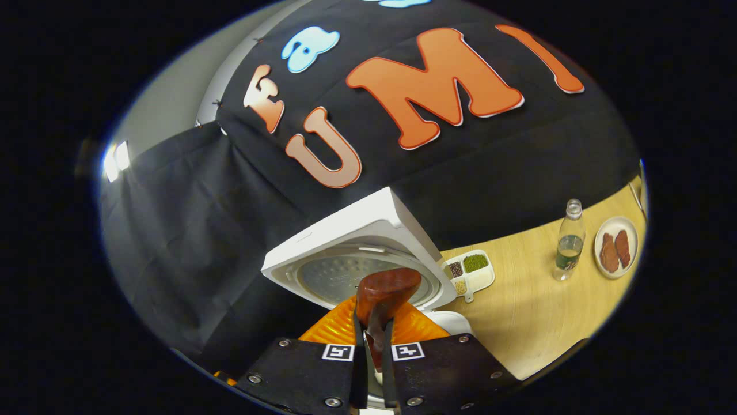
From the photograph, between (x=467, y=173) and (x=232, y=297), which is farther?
(x=232, y=297)

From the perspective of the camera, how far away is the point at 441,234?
0.60 m

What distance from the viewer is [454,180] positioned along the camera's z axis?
460mm

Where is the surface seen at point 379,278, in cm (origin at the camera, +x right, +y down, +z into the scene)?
(0.5, 4.0, 9.2)

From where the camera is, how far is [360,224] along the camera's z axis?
13.1 centimetres

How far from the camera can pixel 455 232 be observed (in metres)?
0.57

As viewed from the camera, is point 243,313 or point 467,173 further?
point 243,313

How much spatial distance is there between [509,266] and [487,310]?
15.3 cm

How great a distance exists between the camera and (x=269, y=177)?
0.74 m

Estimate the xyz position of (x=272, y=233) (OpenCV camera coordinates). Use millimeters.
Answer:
(-437, 114, 748)

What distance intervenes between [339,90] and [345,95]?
2.6cm

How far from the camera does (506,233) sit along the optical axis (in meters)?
0.48

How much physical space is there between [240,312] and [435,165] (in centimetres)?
110.0

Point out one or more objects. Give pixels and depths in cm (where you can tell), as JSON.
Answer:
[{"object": "clear bottle", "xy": [567, 242]}, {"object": "lid", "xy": [351, 259]}, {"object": "table", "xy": [535, 311]}, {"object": "spoon", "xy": [386, 288], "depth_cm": 8.4}]

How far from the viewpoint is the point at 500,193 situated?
1.367 ft

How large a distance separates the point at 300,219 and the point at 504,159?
840 mm

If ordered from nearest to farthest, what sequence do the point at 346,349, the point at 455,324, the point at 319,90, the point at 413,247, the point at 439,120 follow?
the point at 346,349, the point at 413,247, the point at 455,324, the point at 439,120, the point at 319,90

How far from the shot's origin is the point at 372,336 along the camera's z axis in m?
0.09
